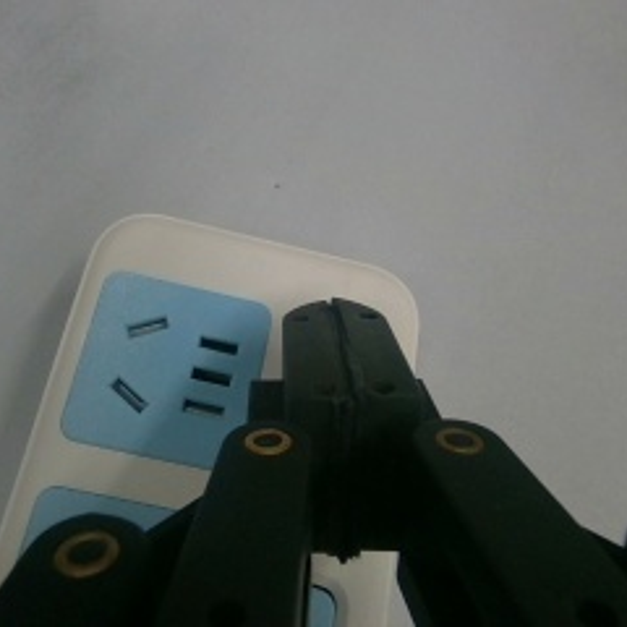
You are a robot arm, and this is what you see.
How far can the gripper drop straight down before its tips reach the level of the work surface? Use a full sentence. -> To bring its tips level with the work surface, the hand must descend 3.2 centimeters.
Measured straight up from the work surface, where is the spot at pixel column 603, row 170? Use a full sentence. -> Measured up from the work surface, the spot at pixel column 603, row 170 is at 0.0 centimeters.
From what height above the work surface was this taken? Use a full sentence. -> The lens's height over the work surface is 13.8 centimeters.
